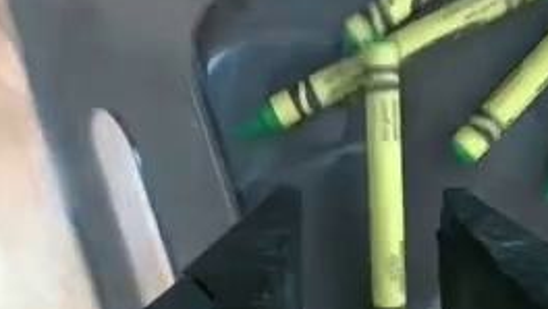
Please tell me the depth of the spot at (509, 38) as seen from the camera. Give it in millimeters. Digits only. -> 178
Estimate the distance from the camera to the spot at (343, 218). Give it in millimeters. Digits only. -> 184
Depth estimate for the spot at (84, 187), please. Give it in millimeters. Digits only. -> 193
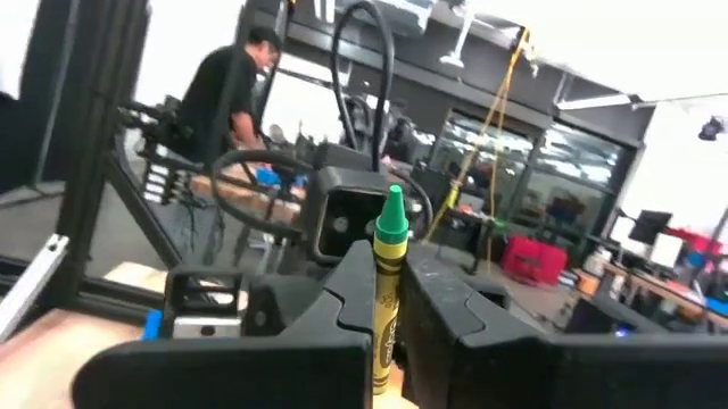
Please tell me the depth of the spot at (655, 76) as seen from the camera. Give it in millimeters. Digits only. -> 3900
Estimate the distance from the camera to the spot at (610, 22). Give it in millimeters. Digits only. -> 3360
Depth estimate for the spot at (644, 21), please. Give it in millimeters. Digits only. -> 3200
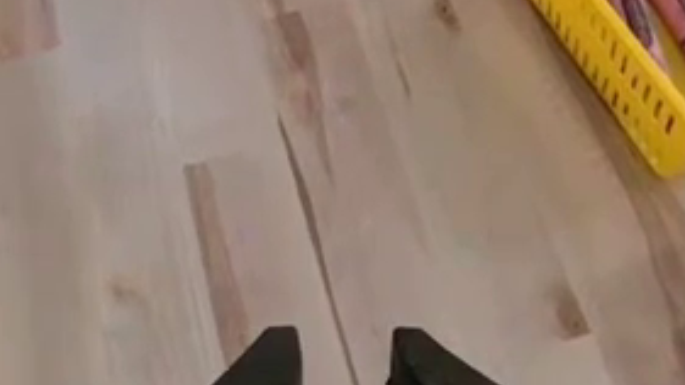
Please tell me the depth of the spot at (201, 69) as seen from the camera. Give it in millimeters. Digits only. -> 350
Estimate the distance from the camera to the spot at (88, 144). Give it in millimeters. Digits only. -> 335
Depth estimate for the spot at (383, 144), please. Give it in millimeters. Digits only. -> 328
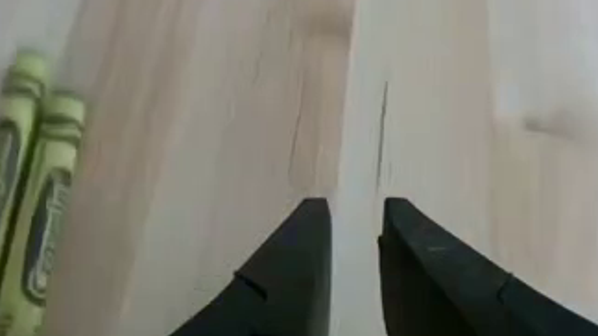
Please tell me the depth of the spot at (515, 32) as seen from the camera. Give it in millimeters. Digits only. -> 196
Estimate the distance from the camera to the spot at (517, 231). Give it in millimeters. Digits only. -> 163
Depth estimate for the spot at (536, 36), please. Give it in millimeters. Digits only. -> 198
